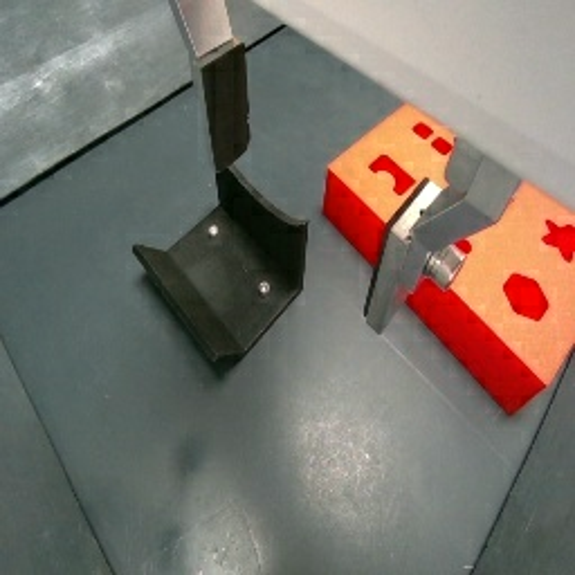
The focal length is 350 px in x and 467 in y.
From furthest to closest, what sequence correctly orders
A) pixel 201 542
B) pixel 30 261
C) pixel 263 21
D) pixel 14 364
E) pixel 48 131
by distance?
pixel 263 21 → pixel 48 131 → pixel 30 261 → pixel 14 364 → pixel 201 542

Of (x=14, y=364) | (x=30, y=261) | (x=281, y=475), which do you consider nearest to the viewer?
(x=281, y=475)

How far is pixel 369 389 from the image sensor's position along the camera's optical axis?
0.302 meters

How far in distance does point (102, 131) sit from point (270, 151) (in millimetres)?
210

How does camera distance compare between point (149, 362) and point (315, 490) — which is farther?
point (149, 362)

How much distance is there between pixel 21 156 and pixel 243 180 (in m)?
0.266

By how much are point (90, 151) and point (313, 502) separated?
39.4 cm

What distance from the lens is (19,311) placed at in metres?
0.329

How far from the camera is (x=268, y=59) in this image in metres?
0.521

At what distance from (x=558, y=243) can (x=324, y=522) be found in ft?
0.913

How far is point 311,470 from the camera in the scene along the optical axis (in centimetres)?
27.3

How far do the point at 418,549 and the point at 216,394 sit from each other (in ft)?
0.581

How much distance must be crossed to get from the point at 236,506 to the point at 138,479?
7.8 cm

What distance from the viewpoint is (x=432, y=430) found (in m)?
0.287

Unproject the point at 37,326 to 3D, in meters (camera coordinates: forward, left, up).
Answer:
(0.323, 0.227, -0.028)

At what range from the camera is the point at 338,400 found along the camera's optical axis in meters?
0.297

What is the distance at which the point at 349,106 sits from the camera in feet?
1.554

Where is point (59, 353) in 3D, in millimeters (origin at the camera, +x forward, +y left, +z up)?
(311, 198, -45)

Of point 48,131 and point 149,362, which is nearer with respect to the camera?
point 149,362

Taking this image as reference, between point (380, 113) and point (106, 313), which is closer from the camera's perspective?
point (106, 313)

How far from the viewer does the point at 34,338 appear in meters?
0.318

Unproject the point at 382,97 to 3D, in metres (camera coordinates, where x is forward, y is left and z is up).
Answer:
(0.485, -0.142, 0.198)

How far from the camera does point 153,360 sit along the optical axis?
0.310 metres
